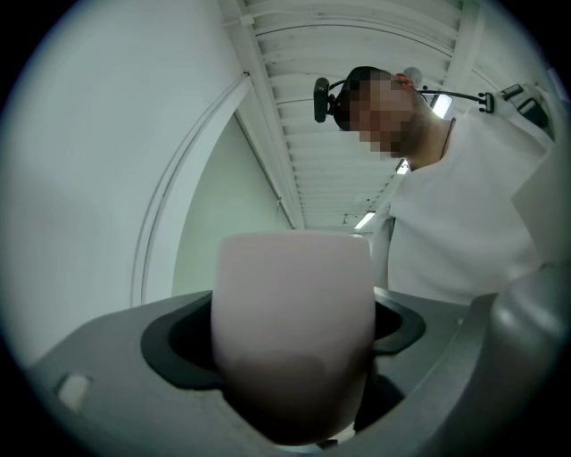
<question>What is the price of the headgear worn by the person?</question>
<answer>The price of the headgear cannot be determined from the photo.</answer>
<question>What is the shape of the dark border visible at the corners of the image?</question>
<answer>The dark border has a curved, rounded inner edge that frames the view.</answer>
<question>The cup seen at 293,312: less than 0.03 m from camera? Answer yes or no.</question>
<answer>no</answer>
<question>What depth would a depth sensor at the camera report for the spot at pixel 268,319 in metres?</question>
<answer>0.063 m</answer>
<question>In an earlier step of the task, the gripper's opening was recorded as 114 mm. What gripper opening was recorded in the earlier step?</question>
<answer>114 mm</answer>
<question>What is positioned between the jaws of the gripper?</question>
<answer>A pale, cup-like object</answer>
